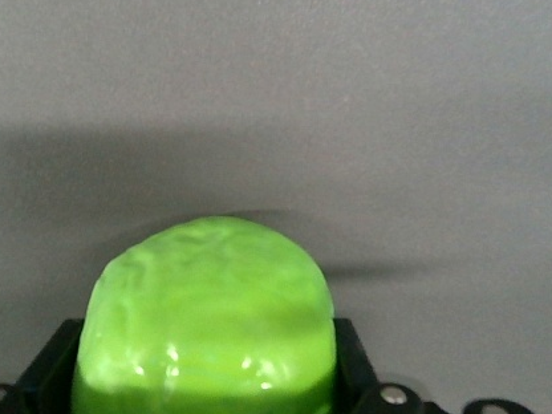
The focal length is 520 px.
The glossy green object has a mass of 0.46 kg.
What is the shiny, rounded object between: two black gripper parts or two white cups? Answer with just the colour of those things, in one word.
Black
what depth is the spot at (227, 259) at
0.131 m.
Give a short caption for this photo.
Glossy green object in a black gripper
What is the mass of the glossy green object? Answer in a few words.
0.46 kg
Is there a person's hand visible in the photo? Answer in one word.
No
